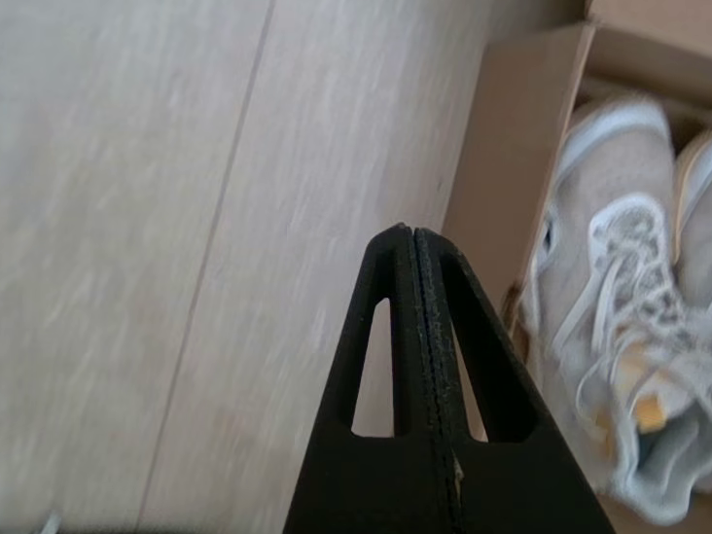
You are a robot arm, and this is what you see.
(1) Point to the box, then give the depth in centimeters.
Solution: (514, 161), 35.4 centimeters
